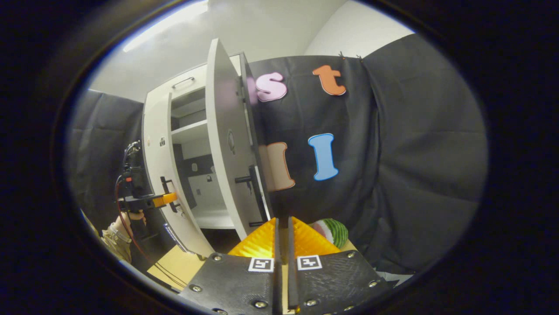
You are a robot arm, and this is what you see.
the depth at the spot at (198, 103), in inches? Estimated at 22.5 in.
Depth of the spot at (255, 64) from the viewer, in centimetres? Somewhere near 77.8 cm.
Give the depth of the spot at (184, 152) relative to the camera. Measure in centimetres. The depth is 75.0 cm.
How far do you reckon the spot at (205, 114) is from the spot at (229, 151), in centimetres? 67.7 cm
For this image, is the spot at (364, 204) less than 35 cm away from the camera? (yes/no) no
